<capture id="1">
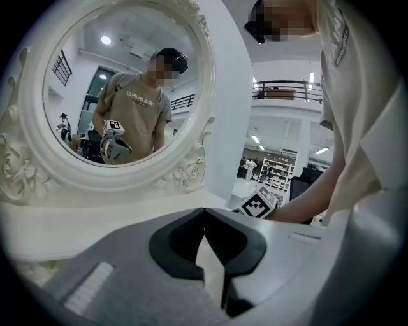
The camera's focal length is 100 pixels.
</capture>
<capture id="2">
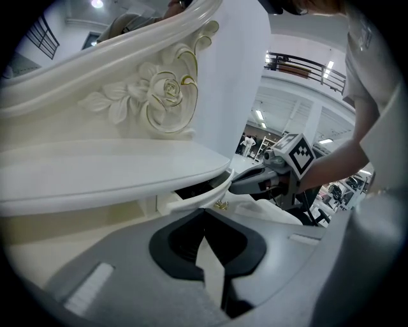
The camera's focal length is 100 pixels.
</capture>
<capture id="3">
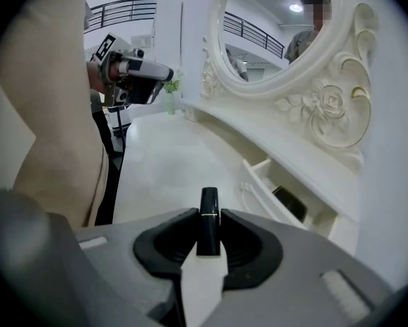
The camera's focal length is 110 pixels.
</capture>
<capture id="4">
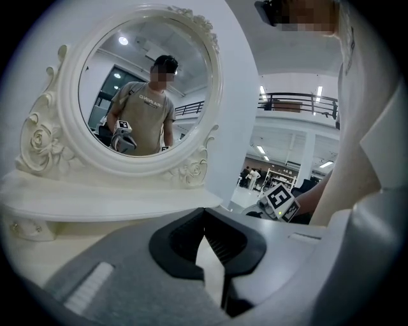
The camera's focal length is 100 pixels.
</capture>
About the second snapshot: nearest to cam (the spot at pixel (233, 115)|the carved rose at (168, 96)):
The carved rose at (168, 96)
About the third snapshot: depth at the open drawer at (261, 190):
12.3 centimeters
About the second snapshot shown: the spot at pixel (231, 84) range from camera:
30.0 centimeters
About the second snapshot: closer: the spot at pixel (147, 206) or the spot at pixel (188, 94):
The spot at pixel (147, 206)
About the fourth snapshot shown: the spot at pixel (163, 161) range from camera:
29.7 centimeters
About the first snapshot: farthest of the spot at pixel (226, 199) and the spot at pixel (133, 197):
The spot at pixel (226, 199)
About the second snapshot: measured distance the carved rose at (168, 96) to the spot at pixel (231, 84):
28.9 centimeters
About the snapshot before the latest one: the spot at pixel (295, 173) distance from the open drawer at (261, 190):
5.8 centimeters
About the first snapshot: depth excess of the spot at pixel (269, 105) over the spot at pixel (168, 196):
185.3 centimeters
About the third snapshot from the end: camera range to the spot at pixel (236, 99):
38.7 centimeters
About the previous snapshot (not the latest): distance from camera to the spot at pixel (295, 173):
11.9 centimeters
